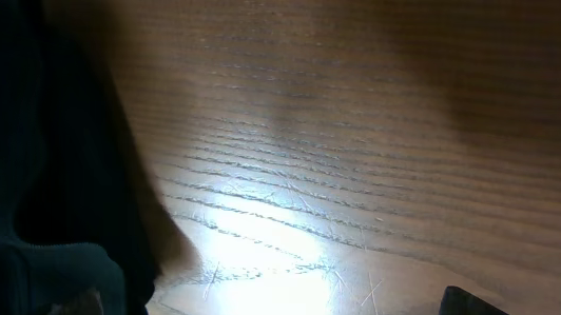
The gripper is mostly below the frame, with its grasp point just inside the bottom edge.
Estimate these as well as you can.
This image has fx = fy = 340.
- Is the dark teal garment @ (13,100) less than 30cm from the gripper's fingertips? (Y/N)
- Y.
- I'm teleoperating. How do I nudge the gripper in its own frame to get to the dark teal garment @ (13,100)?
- 12.5cm left, 4.2cm up and 9.5cm forward.
